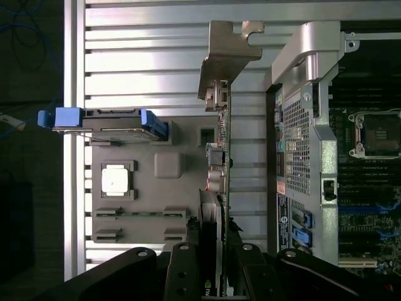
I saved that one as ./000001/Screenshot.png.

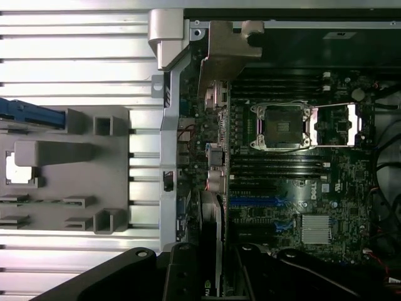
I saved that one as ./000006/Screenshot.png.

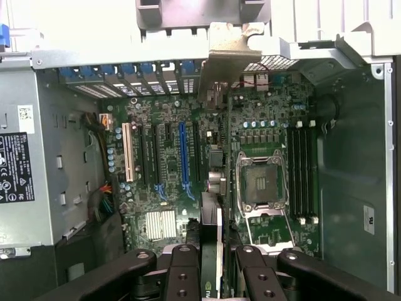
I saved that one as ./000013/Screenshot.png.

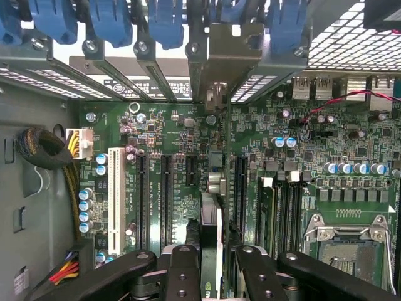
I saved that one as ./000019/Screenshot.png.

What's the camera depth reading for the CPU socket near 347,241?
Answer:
around 21.0 centimetres
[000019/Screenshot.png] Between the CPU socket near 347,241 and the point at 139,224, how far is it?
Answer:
around 17.9 centimetres
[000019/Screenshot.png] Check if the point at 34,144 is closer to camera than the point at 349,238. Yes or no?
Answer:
yes
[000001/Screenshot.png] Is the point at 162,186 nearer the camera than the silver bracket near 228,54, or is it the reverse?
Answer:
the silver bracket near 228,54
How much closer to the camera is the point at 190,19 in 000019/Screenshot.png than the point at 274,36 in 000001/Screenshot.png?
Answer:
32.3 centimetres
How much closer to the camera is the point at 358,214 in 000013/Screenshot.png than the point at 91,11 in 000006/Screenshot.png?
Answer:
11.9 centimetres
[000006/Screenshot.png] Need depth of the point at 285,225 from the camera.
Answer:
around 38.5 centimetres
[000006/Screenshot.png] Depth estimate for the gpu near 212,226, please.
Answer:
around 13.2 centimetres
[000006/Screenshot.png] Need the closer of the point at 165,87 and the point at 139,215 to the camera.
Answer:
the point at 165,87
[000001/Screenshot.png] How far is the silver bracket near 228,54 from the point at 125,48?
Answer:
around 36.7 centimetres
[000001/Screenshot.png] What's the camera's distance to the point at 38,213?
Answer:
around 127.6 centimetres
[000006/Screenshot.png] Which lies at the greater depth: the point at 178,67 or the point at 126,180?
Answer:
the point at 126,180
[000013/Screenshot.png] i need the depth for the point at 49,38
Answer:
around 37.6 centimetres
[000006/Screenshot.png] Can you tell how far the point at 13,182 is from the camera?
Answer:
around 39.8 centimetres
